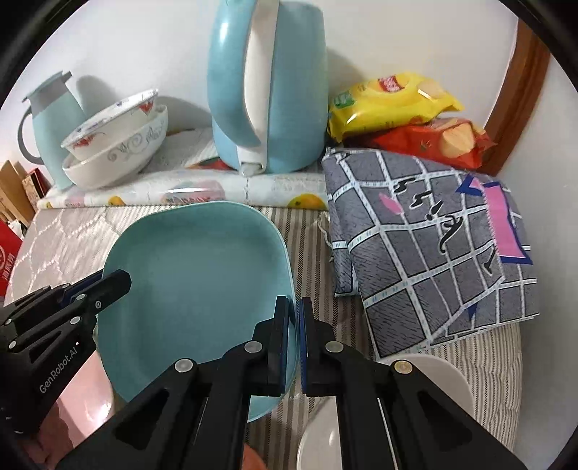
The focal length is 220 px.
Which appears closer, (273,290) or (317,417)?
(317,417)

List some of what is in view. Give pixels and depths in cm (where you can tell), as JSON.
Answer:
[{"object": "pink plate", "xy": [87, 394]}, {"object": "white bowl", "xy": [447, 381], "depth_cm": 10.1}, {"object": "checked cloth", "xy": [426, 245], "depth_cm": 16.8}]

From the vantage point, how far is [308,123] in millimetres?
212

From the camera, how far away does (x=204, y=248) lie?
158 millimetres

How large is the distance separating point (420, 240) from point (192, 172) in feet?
0.83

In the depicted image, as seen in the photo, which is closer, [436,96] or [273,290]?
[273,290]

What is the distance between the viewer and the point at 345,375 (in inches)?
2.42

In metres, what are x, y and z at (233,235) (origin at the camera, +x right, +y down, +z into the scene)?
(-0.044, -0.008, 0.158)

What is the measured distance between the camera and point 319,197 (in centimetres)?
21.3

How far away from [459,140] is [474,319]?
0.19 meters

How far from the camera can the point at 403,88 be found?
0.667 ft

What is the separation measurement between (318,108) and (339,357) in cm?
23.3

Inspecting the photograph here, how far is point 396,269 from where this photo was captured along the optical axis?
5.37 inches

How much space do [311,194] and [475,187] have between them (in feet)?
0.57

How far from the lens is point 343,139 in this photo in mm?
257

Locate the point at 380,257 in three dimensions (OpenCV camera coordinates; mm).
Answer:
(59, 7, 143)

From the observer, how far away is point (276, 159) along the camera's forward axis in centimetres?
22.7
